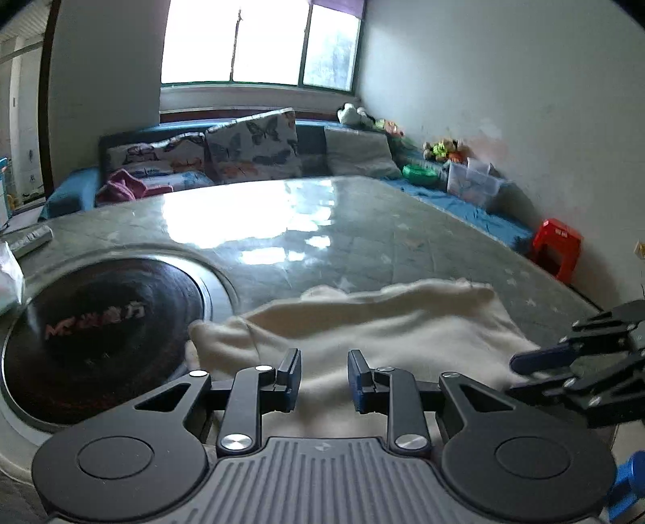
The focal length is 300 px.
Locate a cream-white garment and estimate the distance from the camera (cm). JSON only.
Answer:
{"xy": [363, 338], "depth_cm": 21.6}

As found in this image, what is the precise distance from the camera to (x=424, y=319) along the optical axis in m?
0.25

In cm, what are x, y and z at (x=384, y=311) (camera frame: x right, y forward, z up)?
(5.1, 24.5, -2.4)

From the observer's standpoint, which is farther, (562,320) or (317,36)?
(317,36)

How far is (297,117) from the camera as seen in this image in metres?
2.30

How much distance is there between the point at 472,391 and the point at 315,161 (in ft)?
7.22

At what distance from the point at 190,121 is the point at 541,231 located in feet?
7.78

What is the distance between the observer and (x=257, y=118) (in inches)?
65.42

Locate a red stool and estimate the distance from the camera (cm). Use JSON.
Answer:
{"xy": [558, 246], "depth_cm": 134.8}

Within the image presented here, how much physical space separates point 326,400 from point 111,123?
2014 millimetres

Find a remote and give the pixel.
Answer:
(30, 240)

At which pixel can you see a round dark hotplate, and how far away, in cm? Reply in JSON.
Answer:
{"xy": [105, 334], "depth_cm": 20.5}

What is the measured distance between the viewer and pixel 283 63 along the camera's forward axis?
7.521 feet

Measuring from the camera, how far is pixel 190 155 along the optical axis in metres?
1.52

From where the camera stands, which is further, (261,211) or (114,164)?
(114,164)

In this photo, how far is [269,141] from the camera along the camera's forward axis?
1.75 m

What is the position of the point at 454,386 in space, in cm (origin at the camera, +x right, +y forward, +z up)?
(4.4, 9.0, -3.5)

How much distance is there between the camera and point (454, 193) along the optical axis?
1961 mm

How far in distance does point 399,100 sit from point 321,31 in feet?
3.68

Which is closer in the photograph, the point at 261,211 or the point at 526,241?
the point at 261,211

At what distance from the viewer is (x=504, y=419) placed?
0.203ft

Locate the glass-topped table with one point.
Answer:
(323, 225)
